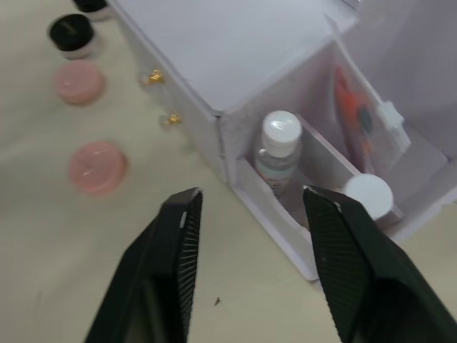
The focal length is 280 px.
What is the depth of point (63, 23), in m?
0.345
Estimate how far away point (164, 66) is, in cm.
19.7
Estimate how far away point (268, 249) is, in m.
0.252
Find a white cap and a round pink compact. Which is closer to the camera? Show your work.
White cap: pixel (281, 133), depth ≈ 17.5 cm
Round pink compact: pixel (98, 163), depth ≈ 28.6 cm
Depths: 17.5 < 28.6
Answer: white cap
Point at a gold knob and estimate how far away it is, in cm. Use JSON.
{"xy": [156, 78], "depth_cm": 21.9}
